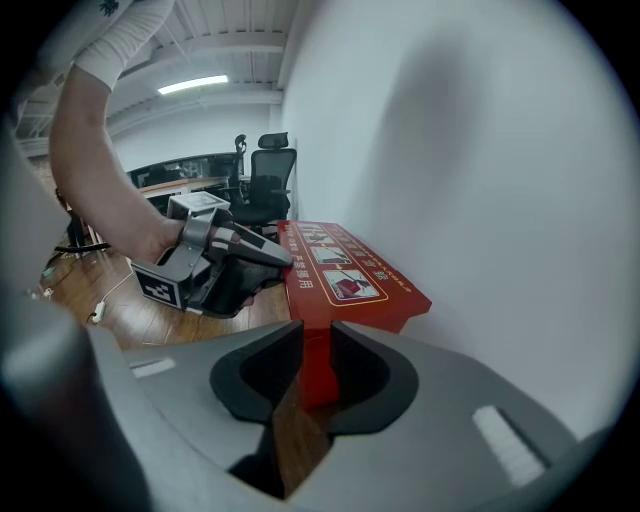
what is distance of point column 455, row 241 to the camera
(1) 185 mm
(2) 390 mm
1
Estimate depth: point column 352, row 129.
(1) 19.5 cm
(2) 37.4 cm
2
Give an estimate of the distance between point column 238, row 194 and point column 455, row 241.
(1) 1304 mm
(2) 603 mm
1
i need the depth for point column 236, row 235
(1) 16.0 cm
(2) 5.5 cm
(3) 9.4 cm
1
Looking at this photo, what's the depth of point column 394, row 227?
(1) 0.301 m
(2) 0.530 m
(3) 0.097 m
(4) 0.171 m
1
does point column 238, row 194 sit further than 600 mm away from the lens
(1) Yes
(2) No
1
